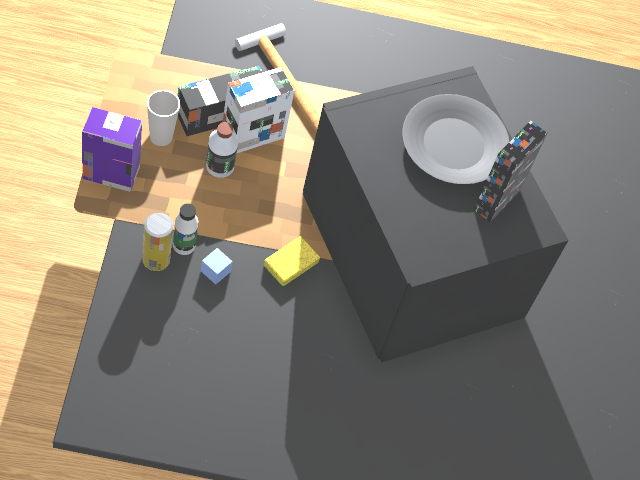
Work out which of point column 80, row 110 and the plate at column 454, row 138 is closer to the camera.
Answer:
the plate at column 454, row 138
Please tell me the depth of the bottle at column 222, row 151 as seen from the camera. Round it.
Answer:
2.7 m
which is deeper point column 600, row 109 or point column 402, row 340
Answer:
point column 600, row 109
At what distance from the camera does the box at column 259, row 108 appear? Round it.
Answer:
2.8 m
Give me the range from the camera to point column 176, row 219. Round it.
Answer:
2.6 m
At what distance from the camera does point column 491, row 323 appear? Round it.
Answer:
2.7 m
How far does the camera sit from point column 579, row 141? Round it.
Answer:
3.0 m
Is point column 95, row 326 less than 6.3 m out from the lens? Answer yes or no.
Answer:
yes
